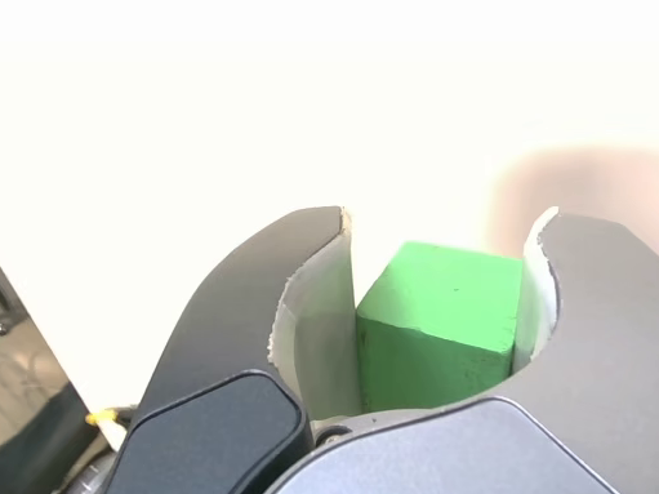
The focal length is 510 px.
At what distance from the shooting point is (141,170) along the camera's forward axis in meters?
0.32

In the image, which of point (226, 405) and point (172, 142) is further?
point (172, 142)

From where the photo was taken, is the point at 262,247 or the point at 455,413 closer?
the point at 455,413

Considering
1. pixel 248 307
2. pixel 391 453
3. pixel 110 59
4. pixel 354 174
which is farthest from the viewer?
pixel 110 59

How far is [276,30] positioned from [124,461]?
220mm

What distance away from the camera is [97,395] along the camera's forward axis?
1.588 ft

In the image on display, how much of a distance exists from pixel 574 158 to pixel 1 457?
1123 millimetres

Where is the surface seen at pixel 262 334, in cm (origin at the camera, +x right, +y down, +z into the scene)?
(-1.0, 1.4, 7.9)

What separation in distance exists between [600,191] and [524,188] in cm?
3.2

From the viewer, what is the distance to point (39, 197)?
0.38m

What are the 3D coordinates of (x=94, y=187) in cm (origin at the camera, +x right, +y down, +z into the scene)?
(-15.9, -4.0, 34.8)

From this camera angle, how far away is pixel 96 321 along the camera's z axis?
426mm

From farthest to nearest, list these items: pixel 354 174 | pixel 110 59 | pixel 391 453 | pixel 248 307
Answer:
pixel 110 59
pixel 354 174
pixel 248 307
pixel 391 453

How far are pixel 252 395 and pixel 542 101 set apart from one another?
7.50 inches

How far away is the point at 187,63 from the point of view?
27.1cm

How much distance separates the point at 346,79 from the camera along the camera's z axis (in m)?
0.24

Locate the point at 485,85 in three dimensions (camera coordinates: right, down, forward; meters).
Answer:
(0.068, -0.070, 0.216)

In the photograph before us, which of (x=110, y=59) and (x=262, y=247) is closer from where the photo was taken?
(x=262, y=247)

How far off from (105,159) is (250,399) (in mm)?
303

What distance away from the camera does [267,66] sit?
254 millimetres

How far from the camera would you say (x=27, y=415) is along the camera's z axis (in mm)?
2342

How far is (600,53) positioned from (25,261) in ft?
1.43

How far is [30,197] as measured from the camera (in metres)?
0.38
